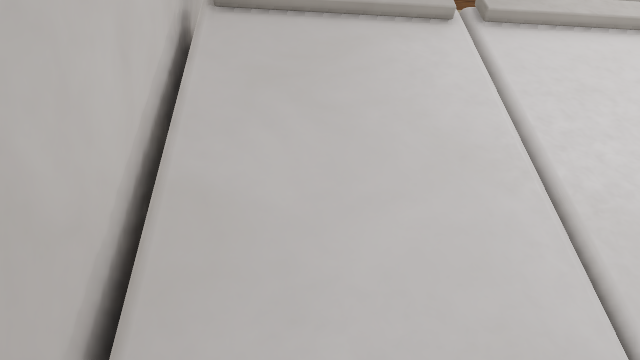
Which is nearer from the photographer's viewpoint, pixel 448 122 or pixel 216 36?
pixel 448 122

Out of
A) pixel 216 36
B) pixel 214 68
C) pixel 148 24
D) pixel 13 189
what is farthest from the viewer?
pixel 216 36

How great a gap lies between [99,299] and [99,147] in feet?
0.89

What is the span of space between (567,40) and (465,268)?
1.04m

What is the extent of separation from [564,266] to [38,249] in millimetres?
897

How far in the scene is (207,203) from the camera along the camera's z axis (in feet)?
3.28

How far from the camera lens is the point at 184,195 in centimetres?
101.1

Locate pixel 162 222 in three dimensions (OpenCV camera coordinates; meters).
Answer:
(-0.301, 0.081, 0.958)

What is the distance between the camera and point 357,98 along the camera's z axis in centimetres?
129.0

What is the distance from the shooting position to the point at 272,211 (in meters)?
1.00

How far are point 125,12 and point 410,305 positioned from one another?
2.581 ft

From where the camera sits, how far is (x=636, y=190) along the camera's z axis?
3.712 ft

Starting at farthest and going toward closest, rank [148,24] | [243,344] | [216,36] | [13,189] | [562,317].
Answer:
[216,36] → [148,24] → [562,317] → [243,344] → [13,189]

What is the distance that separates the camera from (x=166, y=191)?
39.93 inches

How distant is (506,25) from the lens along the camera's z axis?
64.53 inches

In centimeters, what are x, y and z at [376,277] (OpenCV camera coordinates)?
(10.3, 17.7, 91.0)

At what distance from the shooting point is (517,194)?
1091mm

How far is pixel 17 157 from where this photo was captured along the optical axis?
59.6 cm

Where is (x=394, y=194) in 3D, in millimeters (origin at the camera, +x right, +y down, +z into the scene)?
(158, 31, 1061)

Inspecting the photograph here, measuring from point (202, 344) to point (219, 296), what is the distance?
8.9 cm

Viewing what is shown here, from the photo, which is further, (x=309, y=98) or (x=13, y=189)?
(x=309, y=98)

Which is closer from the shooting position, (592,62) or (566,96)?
(566,96)

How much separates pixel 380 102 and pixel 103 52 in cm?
67.3
